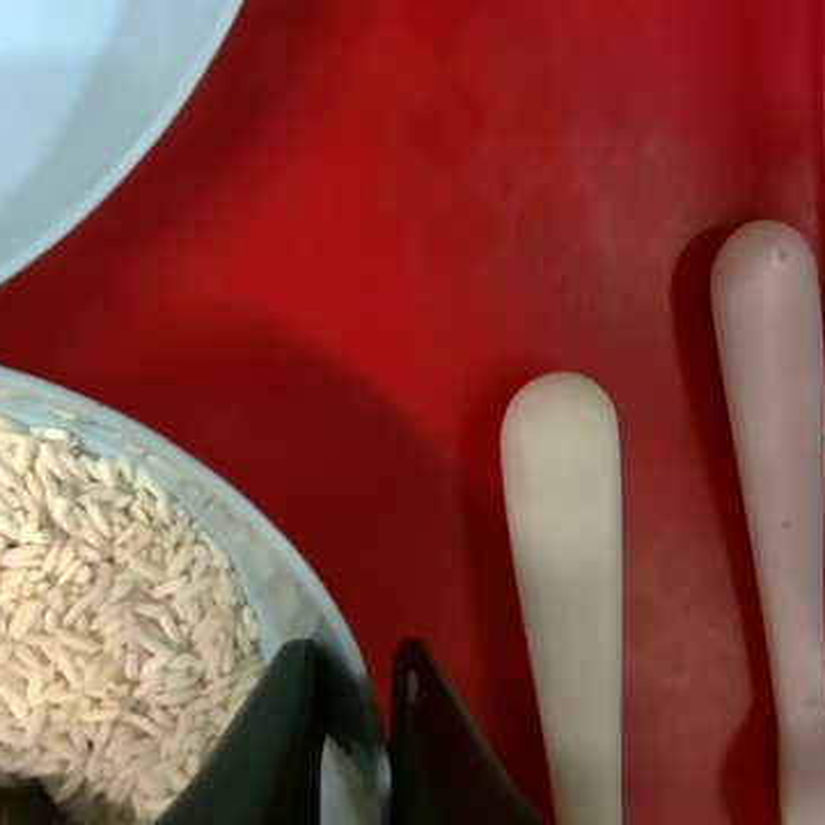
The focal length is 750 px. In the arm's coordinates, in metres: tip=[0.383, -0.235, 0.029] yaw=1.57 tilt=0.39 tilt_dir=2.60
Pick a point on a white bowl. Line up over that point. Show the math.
White bowl: pixel (228, 519)
Going straight down, the gripper lands at: (313, 583)
Gap right in the picture ~ -0.015 m
Gap up in the picture ~ 0.014 m
Picture right, in the arm's axes = (cos(yaw), sin(yaw)) = (cos(1.57), sin(1.57)) = (0.001, 1.000)
Picture up, in the arm's axes = (-sin(yaw), cos(yaw)) = (-1.000, 0.001)
Move = gap right * picture right + gap up * picture up = -0.015 * (0.001, 1.000) + 0.014 * (-1.000, 0.001) = (-0.014, -0.015) m
Target = tip + move = (0.383, -0.235) + (-0.014, -0.015) = (0.369, -0.250) m
Distance to move = sqrt((-0.014)**2 + (-0.015)**2) = 0.021 m
Lined up to begin with (within 0.02 m)? 0.021 >= 0.02, so no
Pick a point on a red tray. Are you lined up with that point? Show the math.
Red tray: pixel (544, 205)
Going straight down, the gripper lands at: (313, 583)
Gap right in the picture ~ 0.040 m
Gap up in the picture ~ 0.065 m
Picture right, in the arm's axes = (cos(yaw), sin(yaw)) = (cos(1.57), sin(1.57)) = (0.001, 1.000)
Picture up, in the arm's axes = (-sin(yaw), cos(yaw)) = (-1.000, 0.001)
Move = gap right * picture right + gap up * picture up = 0.040 * (0.001, 1.000) + 0.065 * (-1.000, 0.001) = (-0.065, 0.040) m
Target = tip + move = (0.383, -0.235) + (-0.065, 0.040) = (0.318, -0.195) m
Distance to move = sqrt((-0.065)**2 + 0.040**2) = 0.076 m
Lined up (within 0.02 m)? 0.076 >= 0.02, so no
